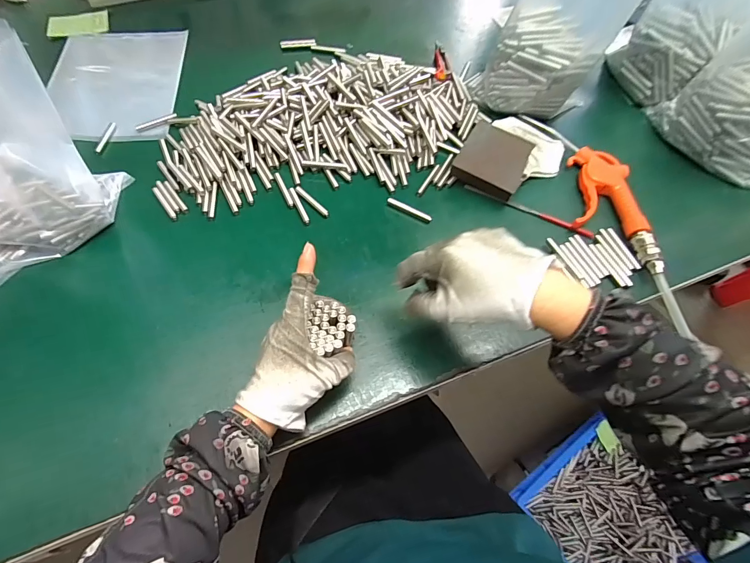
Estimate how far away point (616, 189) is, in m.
0.434
